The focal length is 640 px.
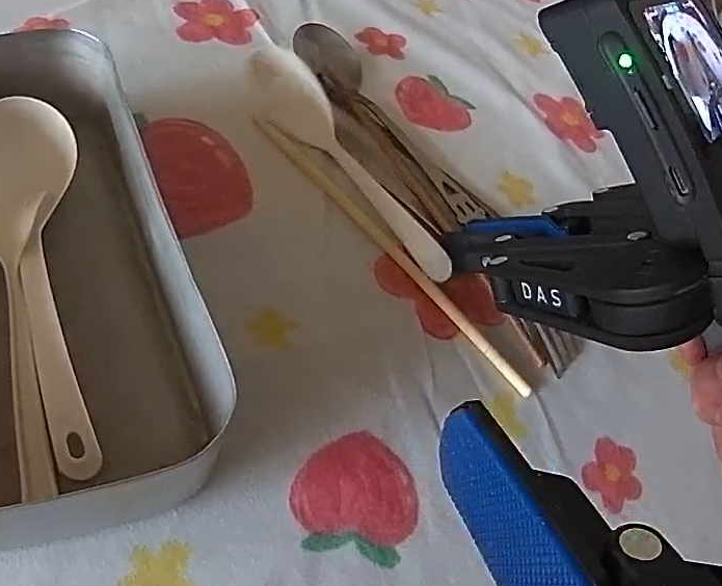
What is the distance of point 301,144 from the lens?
32.2cm

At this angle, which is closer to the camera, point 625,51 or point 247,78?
point 625,51

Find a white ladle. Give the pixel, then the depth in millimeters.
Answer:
(19, 153), 240 millimeters

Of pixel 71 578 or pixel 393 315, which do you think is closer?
pixel 71 578

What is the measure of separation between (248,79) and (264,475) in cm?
22.0

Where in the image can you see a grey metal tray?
[185, 298]

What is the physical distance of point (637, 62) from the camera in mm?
158

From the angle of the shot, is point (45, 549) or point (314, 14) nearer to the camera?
point (45, 549)

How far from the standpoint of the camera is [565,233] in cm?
26.2

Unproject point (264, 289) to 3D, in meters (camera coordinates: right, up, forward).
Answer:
(-0.041, 0.001, 0.268)

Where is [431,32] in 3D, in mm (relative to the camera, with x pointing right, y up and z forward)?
(56, 178, 421)

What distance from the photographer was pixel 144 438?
21.8cm

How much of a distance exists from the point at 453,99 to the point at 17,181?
26.0cm

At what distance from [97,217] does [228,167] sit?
7.0 centimetres

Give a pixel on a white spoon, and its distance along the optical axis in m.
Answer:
[299, 96], 0.315 m

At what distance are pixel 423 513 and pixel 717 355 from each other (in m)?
0.12

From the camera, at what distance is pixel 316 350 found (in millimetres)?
259

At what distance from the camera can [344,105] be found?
0.35m

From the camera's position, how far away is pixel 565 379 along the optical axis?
28.9 cm

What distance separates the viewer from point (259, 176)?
11.87 inches
